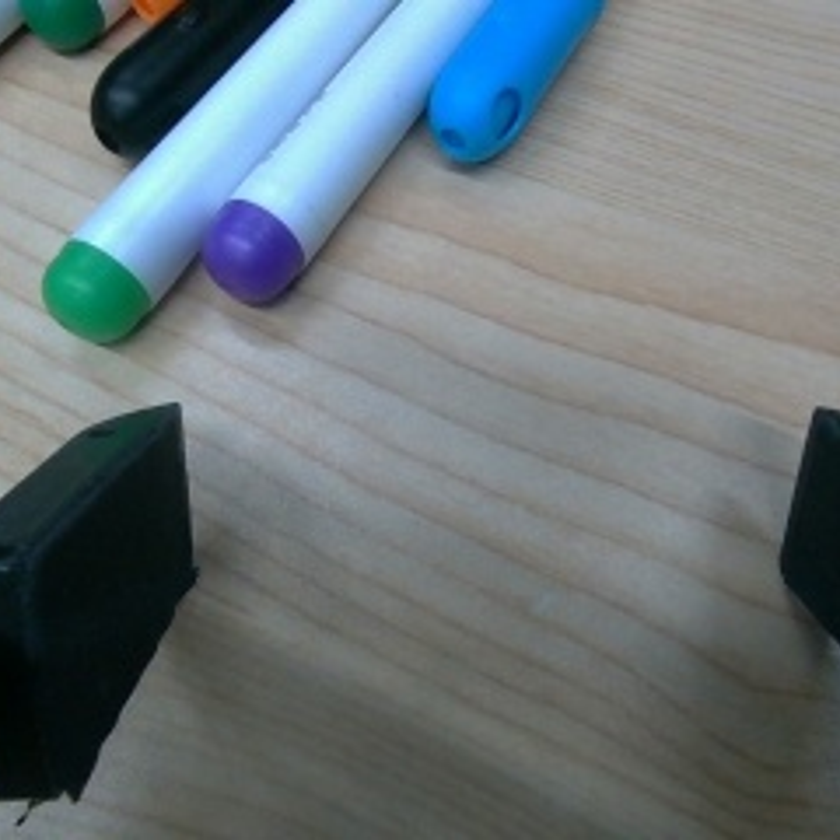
Q1. Taking x as the pixel column, increasing rightward, which object would argmax over x return: the green-capped marker at [96, 295] or the purple cap at [250, 250]?
A1. the purple cap

Q2. Which way could the purple cap at [250, 250] slide in the image and risk hitting the light-blue marker at [512, 54], right or left?
A2. right

Q3. If a detector's box for the green-capped marker at [96, 295] landed squarely on the light-blue marker at [512, 54], is the box displaced to the left or right of where it belongs?
A3. right

Q4. Rotating the picture 90 degrees counterclockwise, which would sit farther right, the light-blue marker at [512, 54] or the purple cap at [250, 250]?
A4. the purple cap

